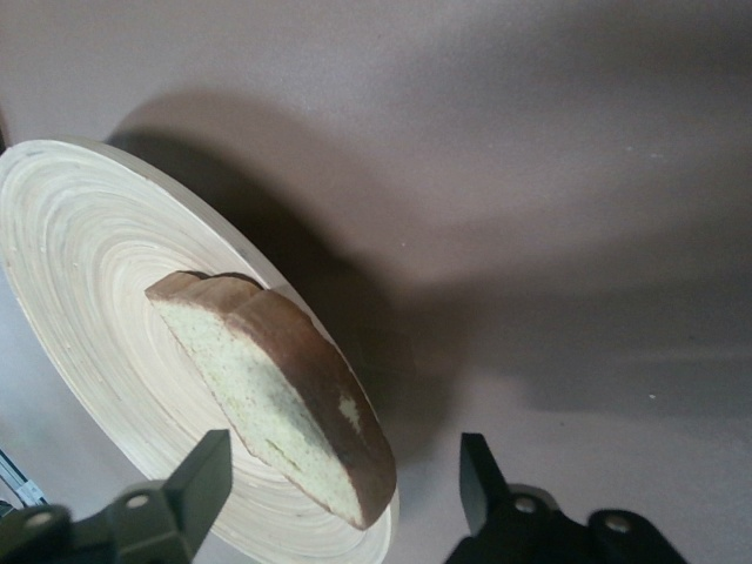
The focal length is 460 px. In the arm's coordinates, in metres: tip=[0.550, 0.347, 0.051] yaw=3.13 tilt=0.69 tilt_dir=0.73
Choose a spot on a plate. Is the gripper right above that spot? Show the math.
Plate: at (82, 260)
Where the gripper would land: (349, 449)
Error right in the image ~ -0.223 m
Error up in the image ~ 0.000 m
Image right, in the arm's axes = (cos(yaw), sin(yaw)) = (cos(3.13), sin(3.13)) = (-1.000, 0.012)
Image up, in the arm's axes = (-sin(yaw), cos(yaw)) = (-0.012, -1.000)
Move = error right * image right + error up * image up = -0.223 * (-1.000, 0.012) + 0.000 * (-0.012, -1.000) = (0.223, -0.003) m
Goal = tip + move = (0.550, 0.347) + (0.223, -0.003) = (0.773, 0.344) m
Length of the move = sqrt(0.223**2 + (-0.003)**2) = 0.223 m
Lined up (within 0.02 m)? 0.223 >= 0.02, so no
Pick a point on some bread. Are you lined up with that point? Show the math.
Bread: at (283, 376)
Where the gripper would land: (349, 449)
Error right in the image ~ -0.015 m
Error up in the image ~ 0.036 m
Image right, in the arm's axes = (cos(yaw), sin(yaw)) = (cos(3.13), sin(3.13)) = (-1.000, 0.012)
Image up, in the arm's axes = (-sin(yaw), cos(yaw)) = (-0.012, -1.000)
Move = error right * image right + error up * image up = -0.015 * (-1.000, 0.012) + 0.036 * (-0.012, -1.000) = (0.015, -0.036) m
Goal = tip + move = (0.550, 0.347) + (0.015, -0.036) = (0.565, 0.311) m
Length of the move = sqrt(0.015**2 + (-0.036)**2) = 0.039 m
Lined up (within 0.02 m)? 0.039 >= 0.02, so no
